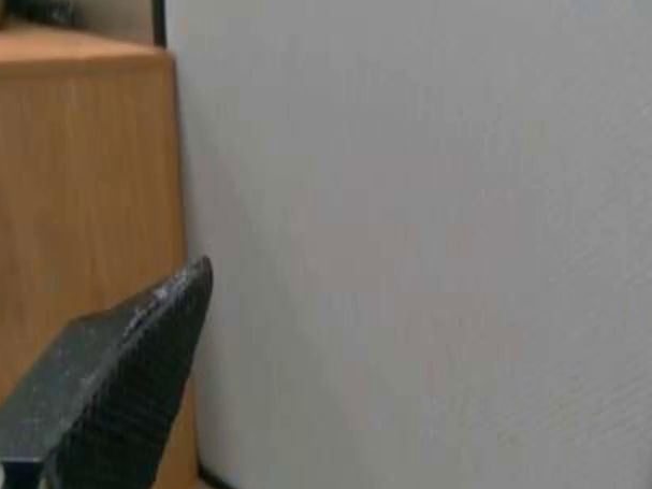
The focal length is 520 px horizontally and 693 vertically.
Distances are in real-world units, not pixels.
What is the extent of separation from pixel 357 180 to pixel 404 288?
8.5 centimetres

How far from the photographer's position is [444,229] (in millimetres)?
438

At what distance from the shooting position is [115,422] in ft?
0.28

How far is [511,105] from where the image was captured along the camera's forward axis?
388 millimetres

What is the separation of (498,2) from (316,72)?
16.3cm

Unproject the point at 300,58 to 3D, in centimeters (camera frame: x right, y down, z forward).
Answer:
(-2.1, -12.3, 46.8)

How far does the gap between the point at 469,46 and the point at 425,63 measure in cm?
3.7

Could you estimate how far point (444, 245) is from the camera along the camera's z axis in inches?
17.36

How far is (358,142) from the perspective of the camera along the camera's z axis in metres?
0.46

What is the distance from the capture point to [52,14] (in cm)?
63.3

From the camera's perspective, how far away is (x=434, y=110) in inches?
16.49

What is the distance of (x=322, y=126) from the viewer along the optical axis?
47.3 cm

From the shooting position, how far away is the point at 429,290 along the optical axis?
0.46 metres

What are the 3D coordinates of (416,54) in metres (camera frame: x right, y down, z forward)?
(0.073, -0.115, 0.416)

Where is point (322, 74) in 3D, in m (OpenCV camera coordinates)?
(-0.001, -0.111, 0.462)

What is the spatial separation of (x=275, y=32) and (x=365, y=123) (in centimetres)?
10.3

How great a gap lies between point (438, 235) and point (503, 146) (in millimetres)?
80
